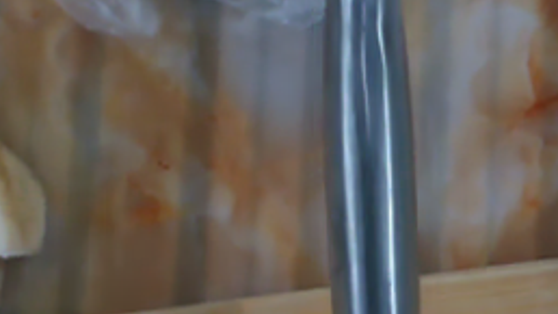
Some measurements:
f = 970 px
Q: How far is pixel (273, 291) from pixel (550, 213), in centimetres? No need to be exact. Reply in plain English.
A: Pixel (273, 291) and pixel (550, 213) are 10 cm apart.
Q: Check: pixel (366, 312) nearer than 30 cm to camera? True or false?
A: True.
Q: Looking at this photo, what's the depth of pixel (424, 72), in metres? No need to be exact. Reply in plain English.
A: In camera coordinates, pixel (424, 72) has a depth of 0.33 m.
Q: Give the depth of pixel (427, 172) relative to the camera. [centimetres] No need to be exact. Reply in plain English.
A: The range from the camera to pixel (427, 172) is 32 cm.
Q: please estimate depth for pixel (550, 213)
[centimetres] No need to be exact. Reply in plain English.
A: Pixel (550, 213) lies at roughly 31 cm from the camera.
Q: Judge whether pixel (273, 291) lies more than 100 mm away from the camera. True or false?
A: True.
